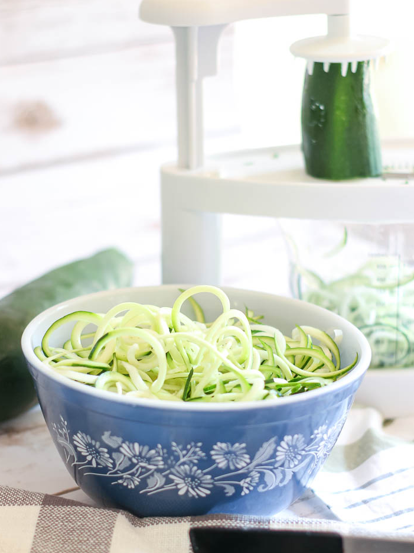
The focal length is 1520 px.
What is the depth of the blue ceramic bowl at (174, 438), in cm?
95.5
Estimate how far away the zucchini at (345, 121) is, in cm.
110.1
